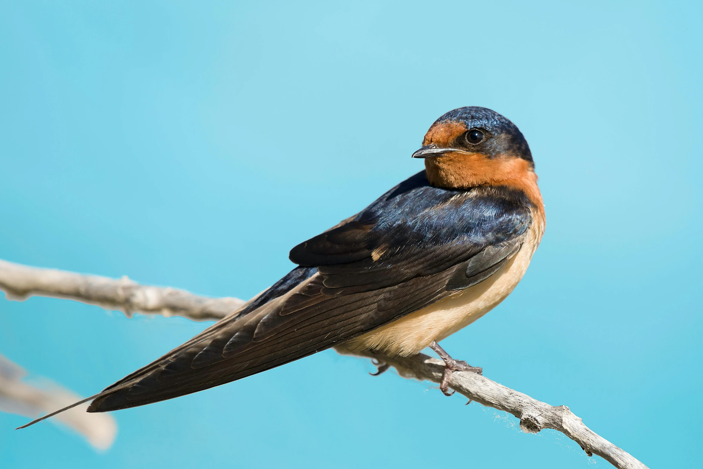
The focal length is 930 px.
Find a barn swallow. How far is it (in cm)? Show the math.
Position in the image: (379, 271)
Edge pixels: (24, 426), (533, 180)
Size in the image = sqrt((533 - 24)**2 + (426 - 180)**2) = 565 px
Actual size ~ 14.2 cm
Depth = focal length * actual size / size in the image = 930 * 14.2 / 565 = 23.4 cm
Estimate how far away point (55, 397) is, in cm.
27.3
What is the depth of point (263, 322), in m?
0.223
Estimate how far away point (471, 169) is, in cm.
23.7
